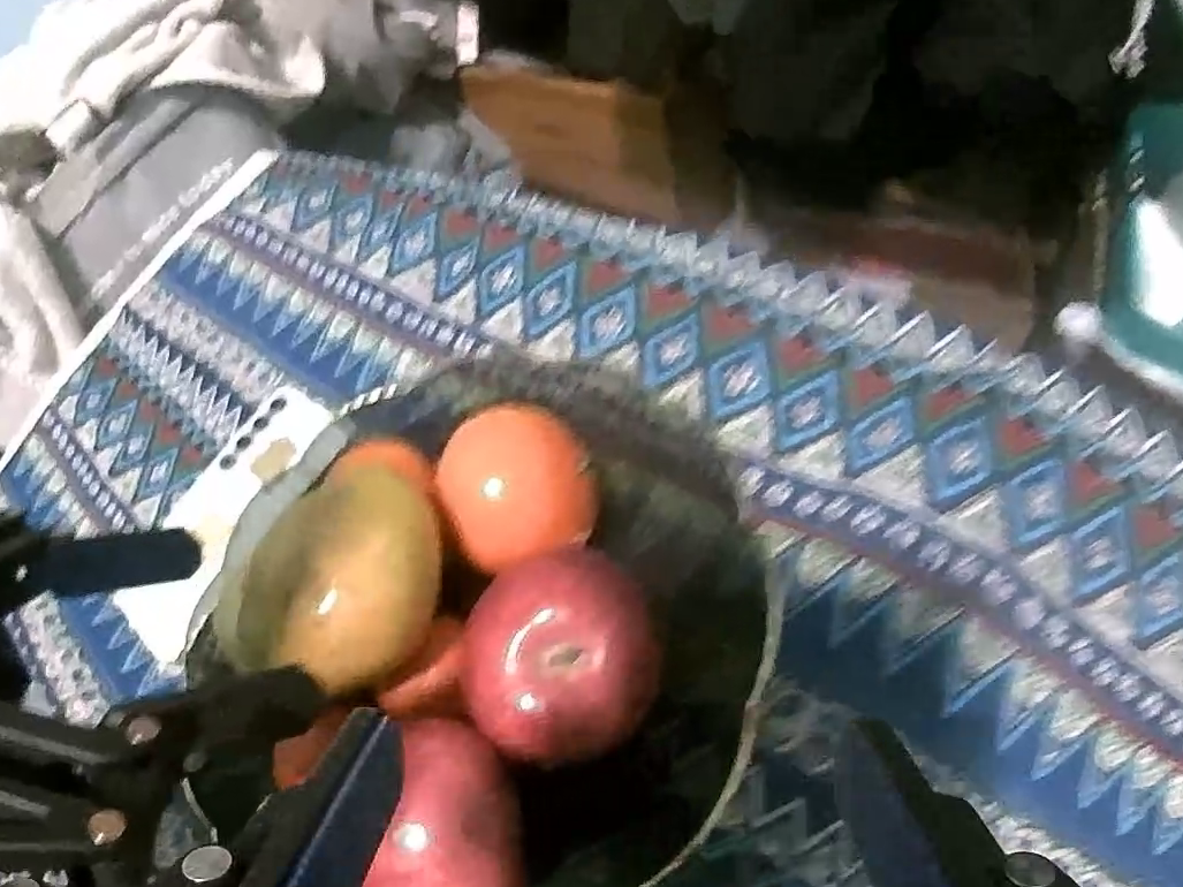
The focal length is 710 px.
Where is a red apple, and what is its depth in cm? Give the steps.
Pixel: (559, 679)
Opposite edges: (530, 559), (586, 759)
Size in the image = √((586 - 530)² + (759 - 559)²) = 208 px
True size ≈ 6.6 cm
Distance from the camera = focal length · true size / size in the image = 710 · 6.6 / 208 = 22.5 cm
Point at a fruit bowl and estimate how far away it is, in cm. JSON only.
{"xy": [609, 824], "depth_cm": 21.4}
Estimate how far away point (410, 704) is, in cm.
23.6
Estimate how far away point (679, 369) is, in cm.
31.6
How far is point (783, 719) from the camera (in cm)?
23.1
